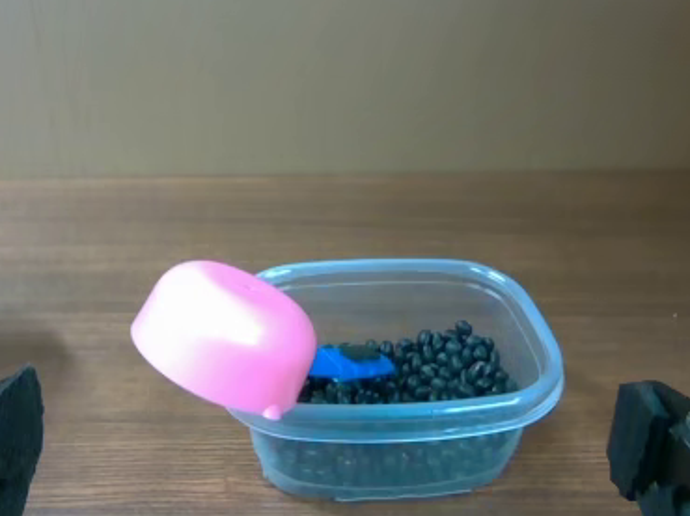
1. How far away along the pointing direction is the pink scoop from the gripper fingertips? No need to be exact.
10 cm
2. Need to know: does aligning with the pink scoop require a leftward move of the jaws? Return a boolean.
true
